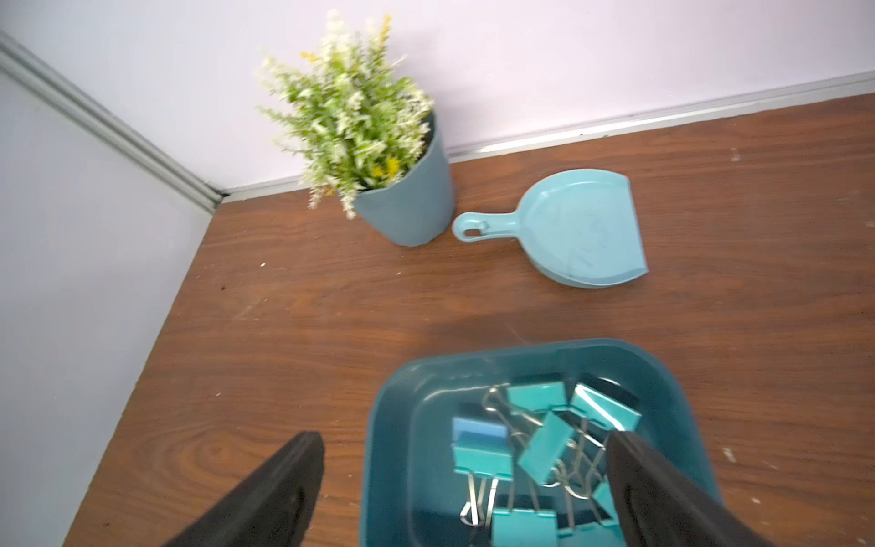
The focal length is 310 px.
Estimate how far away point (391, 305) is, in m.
0.398
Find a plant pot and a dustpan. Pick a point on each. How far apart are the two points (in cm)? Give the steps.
Plant pot: pixel (407, 208), depth ~ 33.7 cm
Dustpan: pixel (582, 228), depth ~ 36.4 cm
Gap in the image plane ~ 20.4 cm
Depth gap = 36.4 - 33.7 = 2.7 cm
Distance = sqrt(gap in the image plane**2 + depth gap**2) = sqrt(20.4**2 + 2.7**2) = 20.6 cm
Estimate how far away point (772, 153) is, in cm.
35.5
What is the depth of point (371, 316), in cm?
39.8
